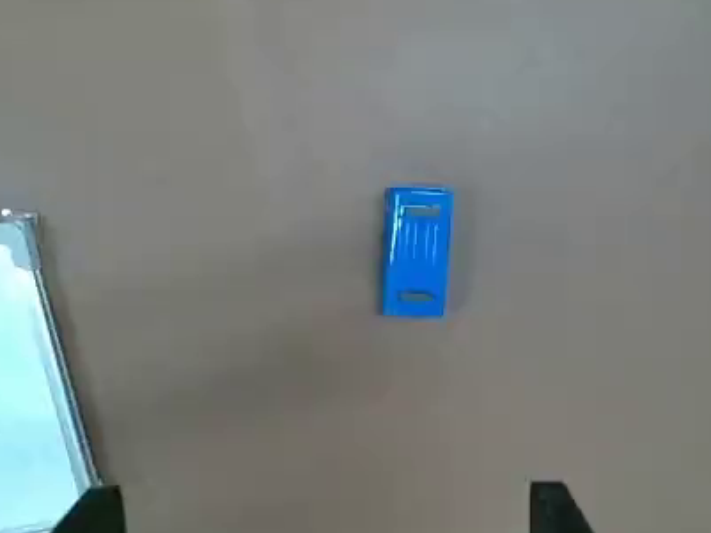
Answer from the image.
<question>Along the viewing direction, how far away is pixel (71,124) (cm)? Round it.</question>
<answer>60</answer>
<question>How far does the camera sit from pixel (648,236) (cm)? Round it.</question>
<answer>60</answer>
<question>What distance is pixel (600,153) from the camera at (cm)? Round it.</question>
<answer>59</answer>
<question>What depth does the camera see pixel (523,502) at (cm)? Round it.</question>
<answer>64</answer>
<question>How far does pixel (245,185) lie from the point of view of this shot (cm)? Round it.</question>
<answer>60</answer>
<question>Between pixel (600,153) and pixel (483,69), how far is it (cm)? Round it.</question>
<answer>12</answer>
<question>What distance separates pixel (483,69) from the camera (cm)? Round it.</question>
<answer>58</answer>
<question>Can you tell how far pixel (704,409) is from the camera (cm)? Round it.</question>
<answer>62</answer>
